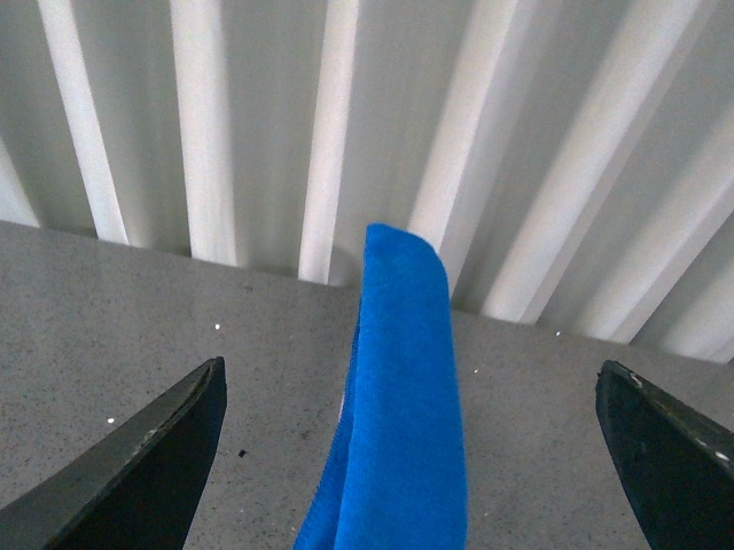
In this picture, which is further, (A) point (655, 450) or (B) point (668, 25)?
(B) point (668, 25)

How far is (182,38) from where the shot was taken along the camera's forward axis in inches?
18.41

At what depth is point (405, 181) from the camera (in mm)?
595

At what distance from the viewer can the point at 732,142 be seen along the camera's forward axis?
0.498m

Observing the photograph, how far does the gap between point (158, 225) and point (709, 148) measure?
28.29 inches

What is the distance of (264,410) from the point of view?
0.480 meters

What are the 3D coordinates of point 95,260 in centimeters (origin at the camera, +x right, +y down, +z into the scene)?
(-37.3, -2.9, 62.6)

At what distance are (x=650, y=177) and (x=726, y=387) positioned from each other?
0.336 m

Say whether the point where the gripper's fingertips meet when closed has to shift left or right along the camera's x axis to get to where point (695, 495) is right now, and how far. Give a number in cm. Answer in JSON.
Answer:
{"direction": "right", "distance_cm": 4.5}

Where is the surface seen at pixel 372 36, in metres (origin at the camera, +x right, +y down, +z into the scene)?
(0.006, -0.246, 0.454)

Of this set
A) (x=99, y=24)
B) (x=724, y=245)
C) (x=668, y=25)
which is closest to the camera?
(x=668, y=25)

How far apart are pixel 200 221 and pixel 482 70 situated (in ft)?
1.321

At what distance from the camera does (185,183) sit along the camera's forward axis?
620 mm

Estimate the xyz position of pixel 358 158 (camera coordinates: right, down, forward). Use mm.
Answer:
(-9, -146, 541)

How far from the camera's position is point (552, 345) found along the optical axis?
652mm

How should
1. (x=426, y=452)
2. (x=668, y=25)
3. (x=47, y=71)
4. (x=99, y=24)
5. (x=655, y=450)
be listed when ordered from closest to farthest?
1. (x=655, y=450)
2. (x=426, y=452)
3. (x=668, y=25)
4. (x=99, y=24)
5. (x=47, y=71)

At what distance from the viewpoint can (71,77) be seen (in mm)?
501

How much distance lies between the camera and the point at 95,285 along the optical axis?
587mm

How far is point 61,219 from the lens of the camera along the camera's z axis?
2.238 feet

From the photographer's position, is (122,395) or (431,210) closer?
(122,395)

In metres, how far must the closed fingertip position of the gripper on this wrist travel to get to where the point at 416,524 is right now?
0.213

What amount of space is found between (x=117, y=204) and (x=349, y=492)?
0.513 metres

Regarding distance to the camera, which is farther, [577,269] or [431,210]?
[577,269]

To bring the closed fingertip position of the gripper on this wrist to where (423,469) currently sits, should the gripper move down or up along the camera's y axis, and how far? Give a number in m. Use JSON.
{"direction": "down", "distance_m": 0.102}

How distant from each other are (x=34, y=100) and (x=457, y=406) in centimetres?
62.2

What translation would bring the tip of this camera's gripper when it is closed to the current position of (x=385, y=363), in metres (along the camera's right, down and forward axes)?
(0.006, 0.042, 0.254)

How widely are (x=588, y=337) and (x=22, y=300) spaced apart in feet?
2.502
